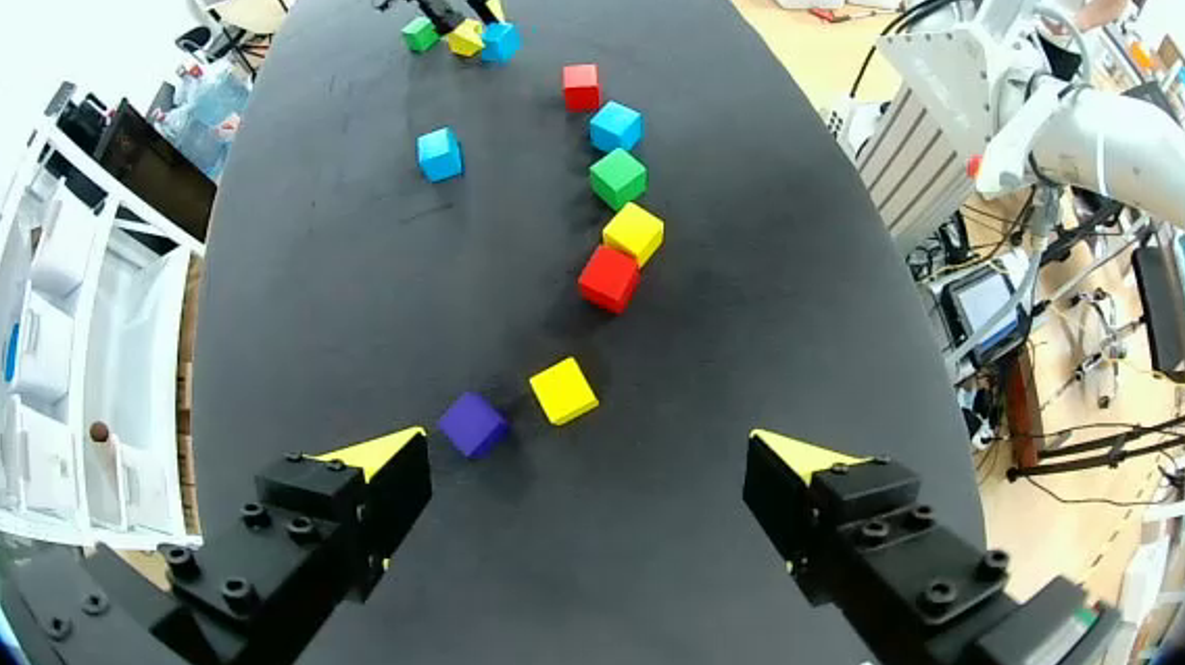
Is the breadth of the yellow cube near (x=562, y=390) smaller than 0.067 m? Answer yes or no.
yes
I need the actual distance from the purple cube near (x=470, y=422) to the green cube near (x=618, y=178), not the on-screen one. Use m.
0.195 m
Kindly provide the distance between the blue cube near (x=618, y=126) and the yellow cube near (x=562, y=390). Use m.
0.204 m
